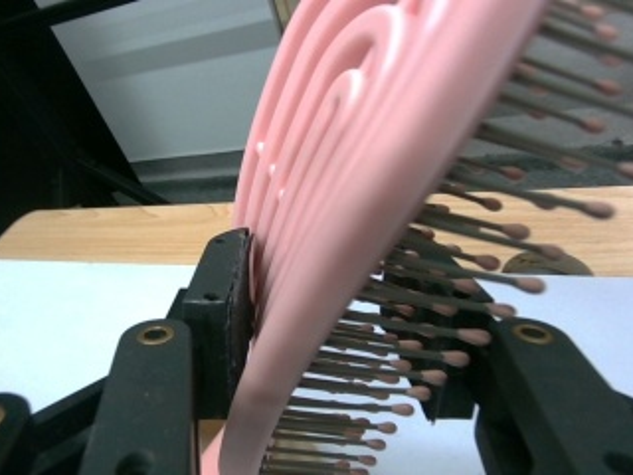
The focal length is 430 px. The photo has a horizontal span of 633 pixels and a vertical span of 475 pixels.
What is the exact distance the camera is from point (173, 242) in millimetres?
387

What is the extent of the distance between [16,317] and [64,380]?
9.9cm

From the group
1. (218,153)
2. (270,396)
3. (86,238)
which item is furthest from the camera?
(218,153)

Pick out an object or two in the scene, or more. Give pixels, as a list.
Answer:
- pink hairbrush [329, 149]

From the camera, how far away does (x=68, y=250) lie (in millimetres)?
418

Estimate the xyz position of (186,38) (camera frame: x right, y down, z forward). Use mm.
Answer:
(-392, -600, 1264)

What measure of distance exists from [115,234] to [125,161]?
118.4 cm

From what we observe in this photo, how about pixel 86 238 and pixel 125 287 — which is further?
pixel 86 238

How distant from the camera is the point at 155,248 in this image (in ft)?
1.268

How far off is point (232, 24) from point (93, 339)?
1.146 m

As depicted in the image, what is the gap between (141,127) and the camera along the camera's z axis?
1.535 metres

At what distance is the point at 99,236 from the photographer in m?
0.422

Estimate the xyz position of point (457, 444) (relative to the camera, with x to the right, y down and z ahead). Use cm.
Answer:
(6.3, 9.3, 19.9)

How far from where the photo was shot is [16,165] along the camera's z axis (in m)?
1.249

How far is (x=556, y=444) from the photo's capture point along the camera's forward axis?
50 mm

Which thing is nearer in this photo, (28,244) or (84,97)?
(28,244)

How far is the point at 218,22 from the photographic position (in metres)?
1.216

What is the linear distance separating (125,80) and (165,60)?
186 millimetres
